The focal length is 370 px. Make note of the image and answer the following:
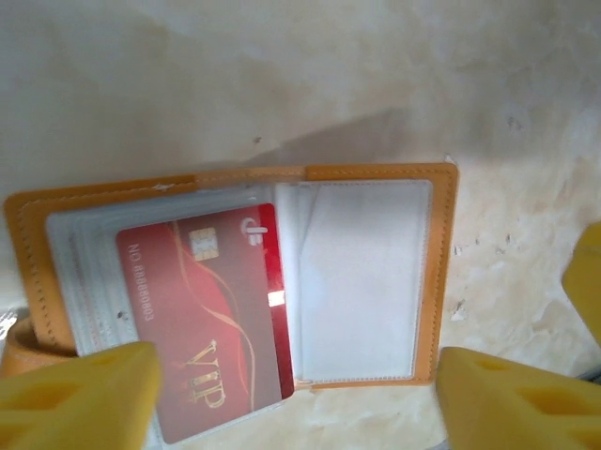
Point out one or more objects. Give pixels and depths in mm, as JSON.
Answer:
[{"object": "red credit card", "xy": [202, 309], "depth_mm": 134}]

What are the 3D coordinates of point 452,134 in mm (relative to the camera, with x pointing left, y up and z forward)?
(-80, 48, 187)

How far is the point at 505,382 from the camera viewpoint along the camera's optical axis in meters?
0.071

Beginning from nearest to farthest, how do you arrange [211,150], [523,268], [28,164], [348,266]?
1. [28,164]
2. [211,150]
3. [348,266]
4. [523,268]

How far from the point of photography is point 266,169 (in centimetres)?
14.6

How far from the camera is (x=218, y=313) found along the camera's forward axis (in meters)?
0.137

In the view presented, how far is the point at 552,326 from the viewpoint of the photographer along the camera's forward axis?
285 millimetres

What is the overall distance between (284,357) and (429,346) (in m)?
0.070

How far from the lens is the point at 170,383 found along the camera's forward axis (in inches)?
5.29

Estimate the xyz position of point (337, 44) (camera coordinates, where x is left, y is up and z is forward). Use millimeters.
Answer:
(-17, 74, 147)

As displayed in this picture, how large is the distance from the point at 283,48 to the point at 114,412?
0.127 meters

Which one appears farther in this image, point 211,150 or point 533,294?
point 533,294

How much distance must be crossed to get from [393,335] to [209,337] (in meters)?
0.084

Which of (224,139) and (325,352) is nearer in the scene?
(224,139)

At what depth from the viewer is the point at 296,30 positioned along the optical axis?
0.138 meters

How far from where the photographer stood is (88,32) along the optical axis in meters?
0.110

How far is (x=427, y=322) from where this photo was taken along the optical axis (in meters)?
0.167

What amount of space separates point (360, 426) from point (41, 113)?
213 mm
